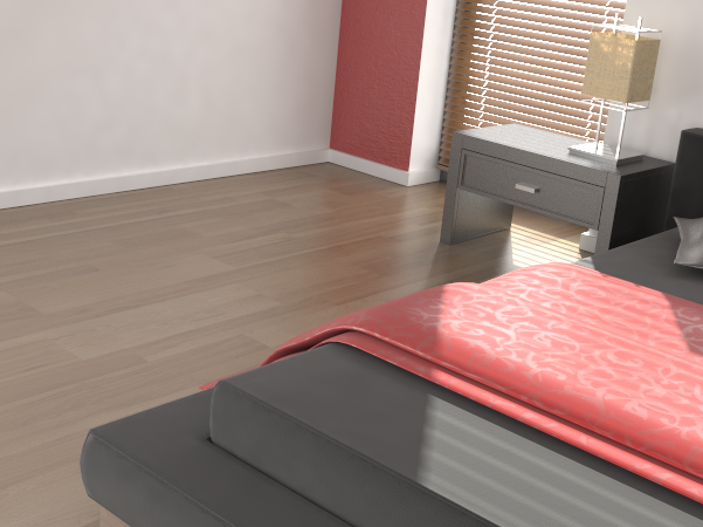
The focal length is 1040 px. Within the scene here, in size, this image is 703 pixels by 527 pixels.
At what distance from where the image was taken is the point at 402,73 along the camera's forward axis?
4.57 metres

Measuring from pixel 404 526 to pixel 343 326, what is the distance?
591 mm

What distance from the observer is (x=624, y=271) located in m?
2.73

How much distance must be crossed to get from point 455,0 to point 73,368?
105 inches

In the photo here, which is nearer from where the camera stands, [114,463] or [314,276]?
[114,463]

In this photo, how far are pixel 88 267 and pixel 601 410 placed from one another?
1.97 meters

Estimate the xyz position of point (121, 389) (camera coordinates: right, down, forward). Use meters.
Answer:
(-0.55, 0.30, 2.52)

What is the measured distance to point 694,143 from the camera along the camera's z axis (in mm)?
3390

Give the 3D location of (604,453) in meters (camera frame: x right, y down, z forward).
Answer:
(0.42, 0.32, 1.71)

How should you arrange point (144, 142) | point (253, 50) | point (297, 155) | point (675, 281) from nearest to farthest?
point (675, 281) < point (144, 142) < point (253, 50) < point (297, 155)

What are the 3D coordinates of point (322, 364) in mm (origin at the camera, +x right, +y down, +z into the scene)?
(-55, 193, 2000)

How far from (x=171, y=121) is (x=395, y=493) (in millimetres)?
2881

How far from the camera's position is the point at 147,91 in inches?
162

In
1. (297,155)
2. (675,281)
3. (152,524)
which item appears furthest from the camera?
(297,155)

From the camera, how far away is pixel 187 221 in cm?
384

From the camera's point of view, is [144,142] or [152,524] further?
[144,142]

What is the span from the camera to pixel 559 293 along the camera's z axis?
7.97 feet

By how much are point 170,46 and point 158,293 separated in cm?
138

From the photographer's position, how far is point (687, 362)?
6.68 ft

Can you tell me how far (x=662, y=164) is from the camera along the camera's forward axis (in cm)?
355

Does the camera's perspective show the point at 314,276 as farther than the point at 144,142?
No

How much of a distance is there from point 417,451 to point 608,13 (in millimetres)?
2806

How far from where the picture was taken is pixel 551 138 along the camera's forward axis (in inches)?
150
